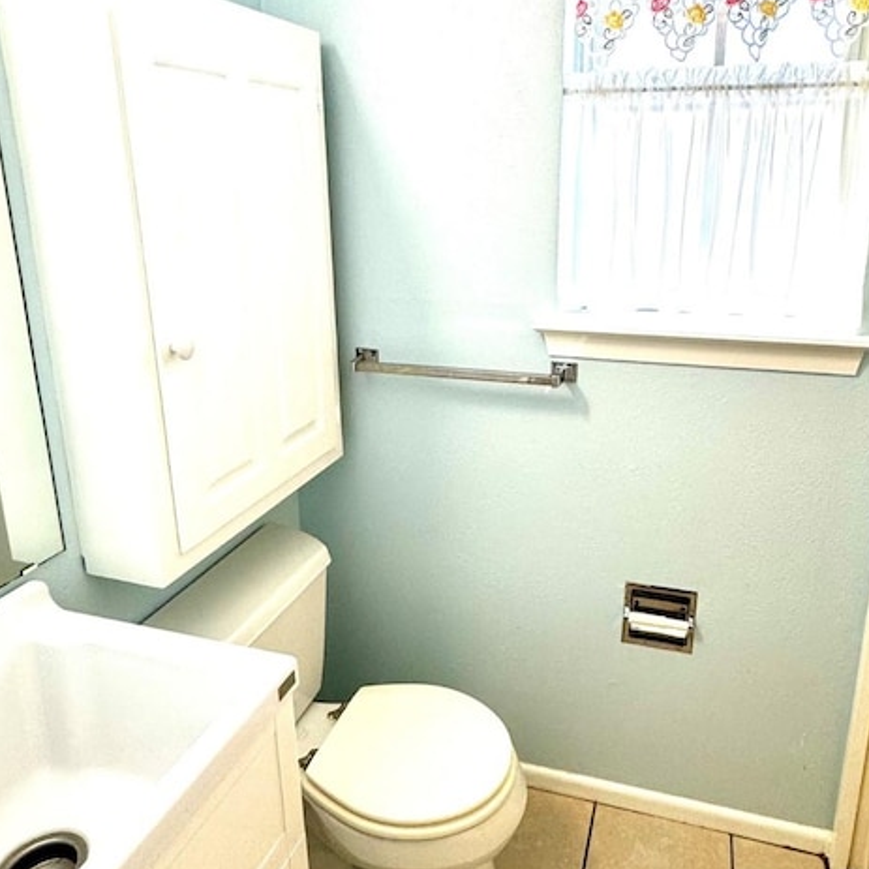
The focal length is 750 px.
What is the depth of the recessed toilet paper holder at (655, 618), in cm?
170.6
